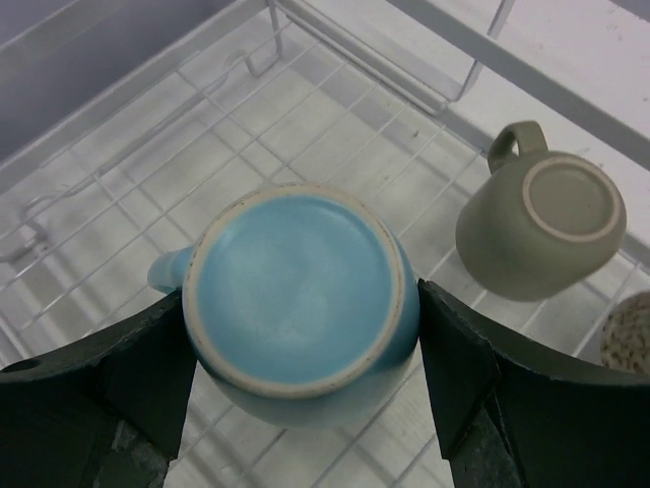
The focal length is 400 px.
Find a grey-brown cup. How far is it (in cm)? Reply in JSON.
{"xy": [544, 223], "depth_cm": 16.0}
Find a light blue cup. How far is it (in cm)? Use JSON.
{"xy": [301, 304], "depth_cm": 10.7}
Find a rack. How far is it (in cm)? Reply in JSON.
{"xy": [278, 101], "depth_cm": 30.8}
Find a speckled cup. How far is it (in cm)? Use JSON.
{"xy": [626, 329], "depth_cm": 18.0}
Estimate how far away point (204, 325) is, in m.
0.106
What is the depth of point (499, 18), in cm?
17.6
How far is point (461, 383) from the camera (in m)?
0.085
